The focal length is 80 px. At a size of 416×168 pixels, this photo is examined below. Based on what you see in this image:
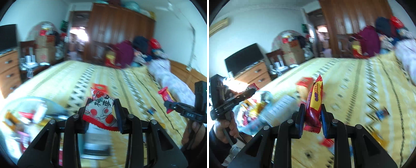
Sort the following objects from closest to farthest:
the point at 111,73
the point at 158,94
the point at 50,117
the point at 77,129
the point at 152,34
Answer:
1. the point at 77,129
2. the point at 50,117
3. the point at 158,94
4. the point at 111,73
5. the point at 152,34

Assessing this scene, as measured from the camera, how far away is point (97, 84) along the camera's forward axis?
0.424 meters

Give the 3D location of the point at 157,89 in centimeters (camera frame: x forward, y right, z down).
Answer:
(86.5, 74.1, 8.8)

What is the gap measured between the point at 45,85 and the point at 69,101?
26.5 cm

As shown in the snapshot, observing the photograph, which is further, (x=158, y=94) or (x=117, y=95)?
(x=158, y=94)

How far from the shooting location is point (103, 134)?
193 mm

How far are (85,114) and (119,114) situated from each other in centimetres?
3.7

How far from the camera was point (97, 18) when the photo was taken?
5.294 ft

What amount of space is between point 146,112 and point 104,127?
0.572 m

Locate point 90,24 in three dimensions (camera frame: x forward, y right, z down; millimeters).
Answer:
(1698, -299, -1531)

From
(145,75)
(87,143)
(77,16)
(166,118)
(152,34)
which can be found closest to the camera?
(87,143)

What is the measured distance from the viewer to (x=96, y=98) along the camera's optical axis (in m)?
0.105

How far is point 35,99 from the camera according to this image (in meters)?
0.245

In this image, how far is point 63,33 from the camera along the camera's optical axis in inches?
78.96

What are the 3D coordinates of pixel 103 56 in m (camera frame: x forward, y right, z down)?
(2.018, 0.031, -0.680)

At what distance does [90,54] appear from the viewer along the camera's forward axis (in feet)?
6.714

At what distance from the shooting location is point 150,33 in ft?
5.550

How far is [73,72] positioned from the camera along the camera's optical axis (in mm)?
867

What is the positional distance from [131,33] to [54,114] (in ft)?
7.630

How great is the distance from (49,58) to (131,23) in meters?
2.218

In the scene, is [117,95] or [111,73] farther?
[111,73]

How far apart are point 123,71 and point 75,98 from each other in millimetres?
1026

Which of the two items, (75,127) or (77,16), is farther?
(77,16)
